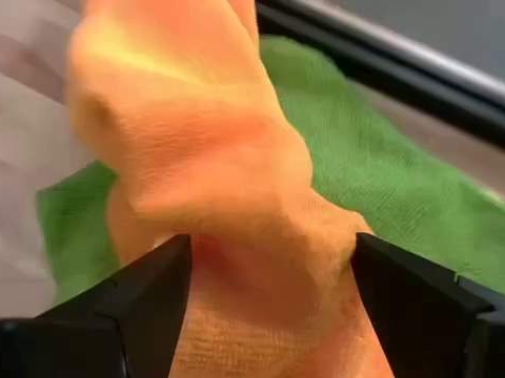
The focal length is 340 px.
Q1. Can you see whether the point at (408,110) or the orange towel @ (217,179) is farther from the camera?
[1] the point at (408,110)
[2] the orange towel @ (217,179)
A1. 1

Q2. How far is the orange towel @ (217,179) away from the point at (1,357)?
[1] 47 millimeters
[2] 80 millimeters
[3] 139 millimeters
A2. 2

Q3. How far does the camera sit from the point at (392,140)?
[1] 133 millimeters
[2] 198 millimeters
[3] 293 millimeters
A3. 2

